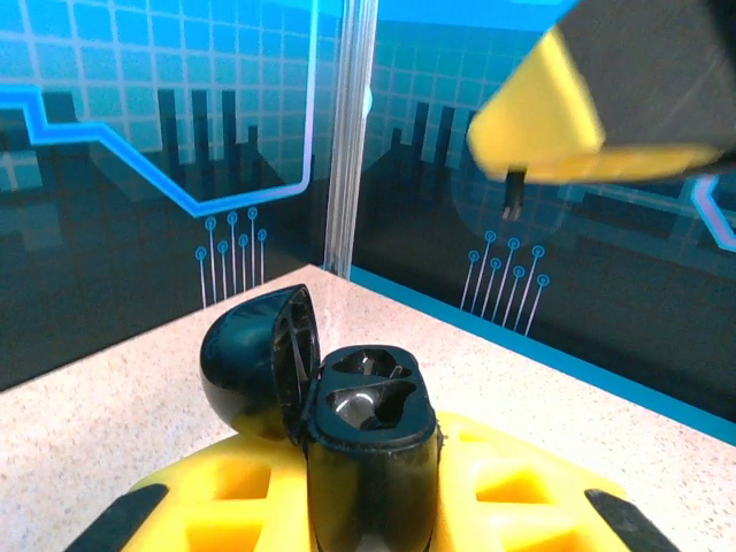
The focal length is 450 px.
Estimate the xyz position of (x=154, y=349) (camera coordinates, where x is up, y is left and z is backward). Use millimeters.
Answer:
(-91, 264, -552)

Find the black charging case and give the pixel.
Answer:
(368, 431)

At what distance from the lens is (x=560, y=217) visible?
606 mm

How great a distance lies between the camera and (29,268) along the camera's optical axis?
1.467 feet

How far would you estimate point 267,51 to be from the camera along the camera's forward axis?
1.931 ft

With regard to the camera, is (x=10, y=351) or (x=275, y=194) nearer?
(x=10, y=351)

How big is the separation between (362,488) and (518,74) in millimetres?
118

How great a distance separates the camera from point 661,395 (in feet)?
1.94

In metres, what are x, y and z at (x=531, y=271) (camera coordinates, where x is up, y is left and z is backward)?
(0.005, -0.239, -0.653)

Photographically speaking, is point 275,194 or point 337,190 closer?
point 275,194

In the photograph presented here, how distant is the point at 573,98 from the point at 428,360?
1.636 feet

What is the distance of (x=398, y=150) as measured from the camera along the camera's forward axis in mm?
722

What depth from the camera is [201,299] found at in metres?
0.64

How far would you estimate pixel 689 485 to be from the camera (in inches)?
17.47

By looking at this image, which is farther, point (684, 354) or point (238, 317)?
point (684, 354)

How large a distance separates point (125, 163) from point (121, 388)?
247 mm

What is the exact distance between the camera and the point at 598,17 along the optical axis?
115mm

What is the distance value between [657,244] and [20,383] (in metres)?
0.75
